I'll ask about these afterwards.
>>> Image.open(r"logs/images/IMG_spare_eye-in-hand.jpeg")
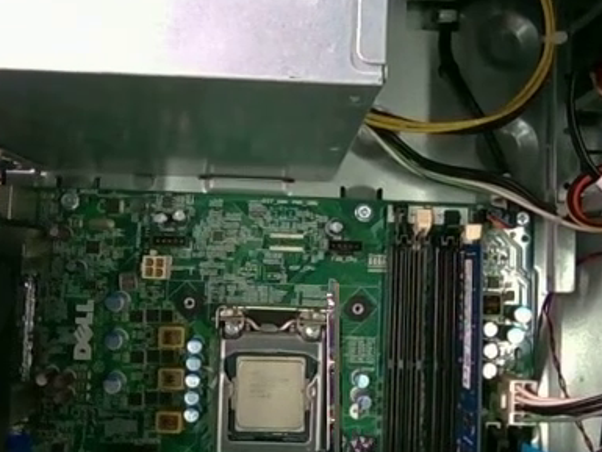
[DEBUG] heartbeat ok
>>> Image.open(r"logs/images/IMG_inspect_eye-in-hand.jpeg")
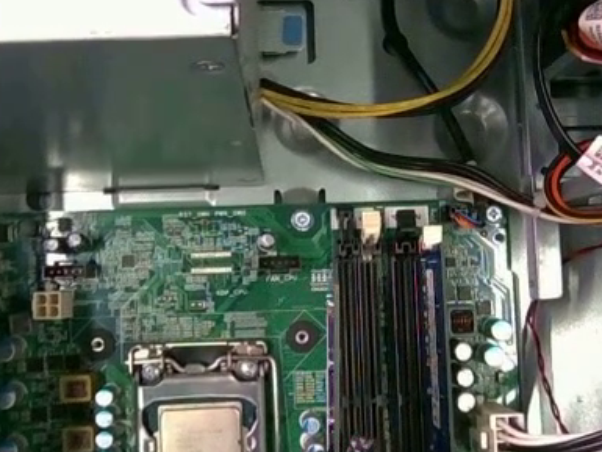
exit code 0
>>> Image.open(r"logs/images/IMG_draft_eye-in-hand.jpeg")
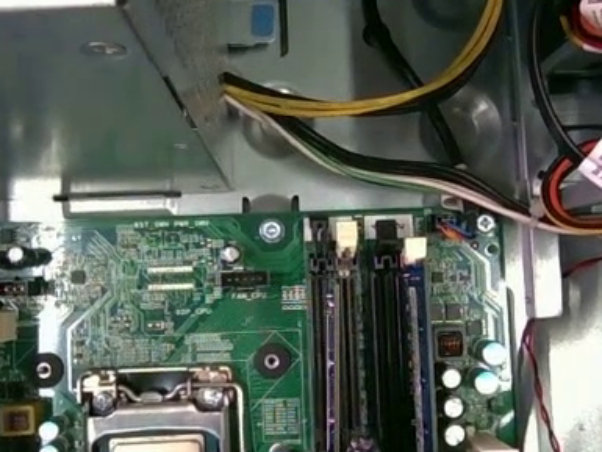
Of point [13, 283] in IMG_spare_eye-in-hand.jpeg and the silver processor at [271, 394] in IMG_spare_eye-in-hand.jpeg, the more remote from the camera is the silver processor at [271, 394] in IMG_spare_eye-in-hand.jpeg.
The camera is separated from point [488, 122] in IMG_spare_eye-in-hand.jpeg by 255 mm.
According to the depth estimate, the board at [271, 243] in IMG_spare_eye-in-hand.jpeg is 279 mm from the camera.
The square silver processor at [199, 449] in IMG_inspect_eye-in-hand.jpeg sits 219 mm from the camera.
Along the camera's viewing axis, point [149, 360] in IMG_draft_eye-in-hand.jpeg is 205 mm out.
